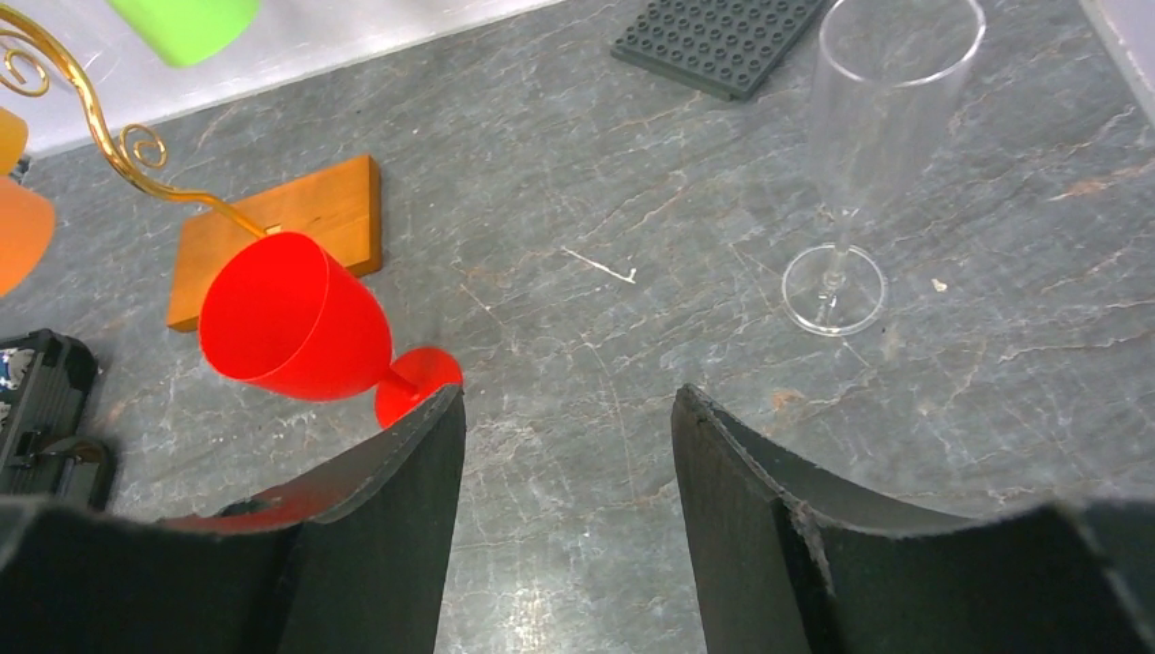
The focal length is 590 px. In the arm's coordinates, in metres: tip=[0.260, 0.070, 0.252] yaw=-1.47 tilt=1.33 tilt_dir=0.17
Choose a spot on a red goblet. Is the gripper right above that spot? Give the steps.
Red goblet: at (294, 323)
Where the gripper would land: (684, 516)
Error right in the image ≈ -0.213 m
Error up in the image ≈ 0.105 m
Image right, in the arm's axes = (cos(yaw), sin(yaw)) = (cos(-1.47), sin(-1.47)) = (0.101, -0.995)
Image up, in the arm's axes = (-sin(yaw), cos(yaw)) = (0.995, 0.101)
Move = error right × image right + error up × image up = -0.213 × (0.101, -0.995) + 0.105 × (0.995, 0.101) = (0.083, 0.223) m
New position = tip + move = (0.260, 0.070) + (0.083, 0.223) = (0.343, 0.293) m
Distance to move = √(0.083² + 0.223²) = 0.238 m
Lined up (within 0.02 m)? 0.238 ≥ 0.02, so no
